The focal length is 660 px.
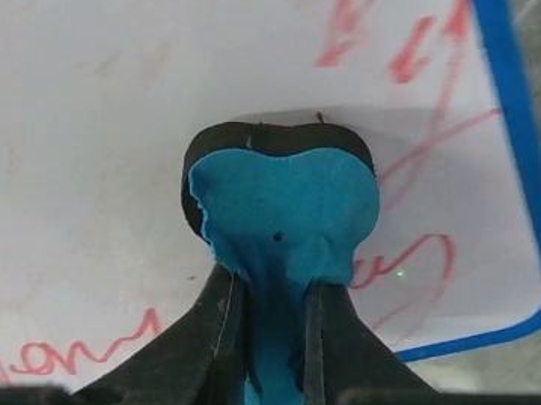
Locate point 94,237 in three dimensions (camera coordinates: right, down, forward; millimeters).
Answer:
(-42, 8, 160)

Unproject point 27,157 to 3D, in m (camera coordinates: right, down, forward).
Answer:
(-0.052, -0.010, 0.143)

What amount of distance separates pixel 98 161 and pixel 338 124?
5.3 centimetres

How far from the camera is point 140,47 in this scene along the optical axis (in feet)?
0.389

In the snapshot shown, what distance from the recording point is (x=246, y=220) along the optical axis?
4.82 inches

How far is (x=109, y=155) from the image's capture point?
140 millimetres

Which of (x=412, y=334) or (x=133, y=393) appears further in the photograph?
(x=412, y=334)

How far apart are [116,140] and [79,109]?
10 mm

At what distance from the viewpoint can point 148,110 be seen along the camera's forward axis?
129mm

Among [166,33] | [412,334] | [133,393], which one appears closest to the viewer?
[133,393]

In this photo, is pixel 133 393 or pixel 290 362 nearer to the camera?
pixel 133 393

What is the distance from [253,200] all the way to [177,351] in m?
0.036

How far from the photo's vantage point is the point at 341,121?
0.125m

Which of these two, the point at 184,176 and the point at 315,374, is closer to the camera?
the point at 315,374

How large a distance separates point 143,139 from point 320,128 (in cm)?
3.7

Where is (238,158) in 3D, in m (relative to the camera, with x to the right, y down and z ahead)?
(-0.006, -0.008, 0.119)

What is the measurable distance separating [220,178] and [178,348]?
37 millimetres

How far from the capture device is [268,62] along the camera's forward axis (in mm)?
118

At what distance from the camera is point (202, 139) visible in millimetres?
126

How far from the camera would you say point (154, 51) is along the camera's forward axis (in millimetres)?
119

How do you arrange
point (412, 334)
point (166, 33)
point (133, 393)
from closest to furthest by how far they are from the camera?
point (133, 393) < point (166, 33) < point (412, 334)

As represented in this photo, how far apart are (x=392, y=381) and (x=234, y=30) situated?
0.066 meters

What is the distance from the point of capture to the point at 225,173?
120mm
